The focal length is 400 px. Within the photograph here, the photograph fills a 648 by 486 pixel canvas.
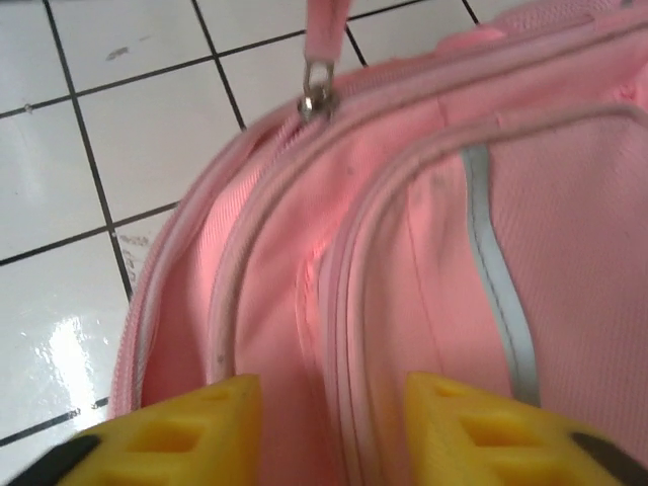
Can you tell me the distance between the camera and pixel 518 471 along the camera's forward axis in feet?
0.188

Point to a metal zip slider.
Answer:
(317, 91)

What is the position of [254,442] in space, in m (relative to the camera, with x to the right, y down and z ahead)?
(-0.015, 0.043, 0.087)

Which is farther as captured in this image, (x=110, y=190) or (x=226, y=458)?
(x=110, y=190)

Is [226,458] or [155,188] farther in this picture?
[155,188]

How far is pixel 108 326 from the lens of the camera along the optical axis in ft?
0.767

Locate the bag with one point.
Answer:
(405, 253)

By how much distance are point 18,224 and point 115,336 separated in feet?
0.312

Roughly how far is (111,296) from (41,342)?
0.046m

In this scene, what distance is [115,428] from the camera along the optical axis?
0.067 m

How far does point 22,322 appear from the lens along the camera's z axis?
231mm

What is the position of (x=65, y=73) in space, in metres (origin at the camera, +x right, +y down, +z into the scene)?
(-0.179, -0.121, 0.275)

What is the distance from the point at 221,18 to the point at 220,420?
1.005 ft

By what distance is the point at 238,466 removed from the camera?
7.3 cm

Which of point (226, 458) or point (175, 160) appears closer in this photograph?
point (226, 458)

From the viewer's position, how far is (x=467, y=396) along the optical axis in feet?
0.249

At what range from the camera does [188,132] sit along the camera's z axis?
26.9cm

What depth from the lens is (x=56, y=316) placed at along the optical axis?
23.3 cm
